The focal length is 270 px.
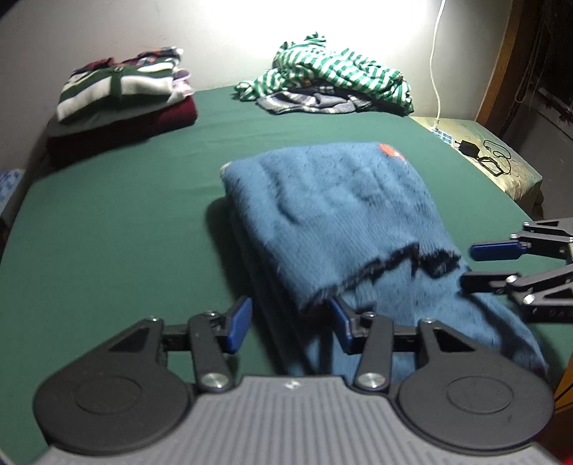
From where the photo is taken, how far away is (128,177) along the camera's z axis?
298 millimetres

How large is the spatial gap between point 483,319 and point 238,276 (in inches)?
8.26

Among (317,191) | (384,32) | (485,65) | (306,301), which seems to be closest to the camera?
(306,301)

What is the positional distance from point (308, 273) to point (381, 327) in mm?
73

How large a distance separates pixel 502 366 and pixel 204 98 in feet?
2.012

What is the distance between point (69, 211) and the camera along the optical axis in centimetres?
24.8

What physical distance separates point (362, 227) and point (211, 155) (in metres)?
0.242

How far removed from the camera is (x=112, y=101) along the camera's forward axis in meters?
0.288

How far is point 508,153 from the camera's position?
837 millimetres

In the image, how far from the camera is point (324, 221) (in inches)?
7.71

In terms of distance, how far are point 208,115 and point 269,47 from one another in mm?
279

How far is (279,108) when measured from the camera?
444mm

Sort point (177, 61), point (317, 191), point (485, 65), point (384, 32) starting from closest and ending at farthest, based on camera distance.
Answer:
point (317, 191)
point (177, 61)
point (384, 32)
point (485, 65)

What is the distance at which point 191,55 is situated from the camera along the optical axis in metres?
0.462

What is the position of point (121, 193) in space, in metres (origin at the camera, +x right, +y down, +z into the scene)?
(-0.214, -0.054, 0.277)

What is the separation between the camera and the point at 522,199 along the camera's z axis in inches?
28.68

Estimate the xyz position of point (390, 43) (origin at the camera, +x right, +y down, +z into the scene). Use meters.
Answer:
(0.299, -0.608, 0.633)

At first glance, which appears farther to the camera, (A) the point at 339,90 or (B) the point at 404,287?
(A) the point at 339,90

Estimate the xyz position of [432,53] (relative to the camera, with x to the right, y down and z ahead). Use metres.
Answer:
(0.488, -0.655, 0.685)

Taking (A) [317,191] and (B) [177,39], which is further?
(B) [177,39]

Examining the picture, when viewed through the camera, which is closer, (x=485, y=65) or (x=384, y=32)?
(x=384, y=32)

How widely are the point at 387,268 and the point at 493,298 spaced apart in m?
0.122

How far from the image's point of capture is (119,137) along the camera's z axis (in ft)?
1.122
